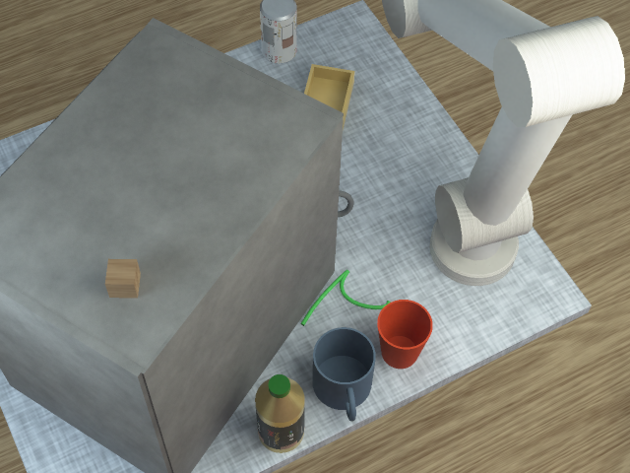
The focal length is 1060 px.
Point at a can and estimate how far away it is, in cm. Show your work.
Pixel: (279, 30)
Opposite edges: (261, 32), (296, 32)
Size in the image = 296 − 261 = 35 px
Real size ≈ 6.4 cm
Distance = focal length × real size / size in the image = 1060 × 6.4 / 35 = 193.8 cm
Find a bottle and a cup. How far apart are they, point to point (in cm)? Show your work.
Bottle: at (280, 414), depth ≈ 145.9 cm
Cup: at (403, 331), depth ≈ 165.7 cm
Gap in the image plane ≈ 21.0 cm
Depth gap = 165.7 − 145.9 = 19.8 cm
Straight-line distance = √(gap in the image plane² + depth gap²) = √(21.0² + 19.8²) = 28.9 cm
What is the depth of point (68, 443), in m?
1.572
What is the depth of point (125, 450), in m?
1.510
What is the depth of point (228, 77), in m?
1.416
